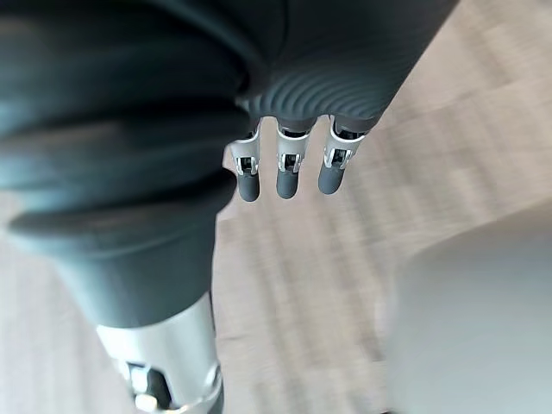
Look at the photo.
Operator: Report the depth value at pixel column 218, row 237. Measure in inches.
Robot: 27.2 inches
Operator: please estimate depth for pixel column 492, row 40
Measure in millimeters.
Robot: 573 millimeters
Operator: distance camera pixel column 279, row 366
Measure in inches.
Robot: 23.2 inches
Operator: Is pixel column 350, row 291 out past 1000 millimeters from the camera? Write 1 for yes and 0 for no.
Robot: 0
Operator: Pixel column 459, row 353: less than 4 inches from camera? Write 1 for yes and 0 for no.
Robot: 0
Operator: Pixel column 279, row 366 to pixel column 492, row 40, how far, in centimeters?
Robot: 87.4 centimeters
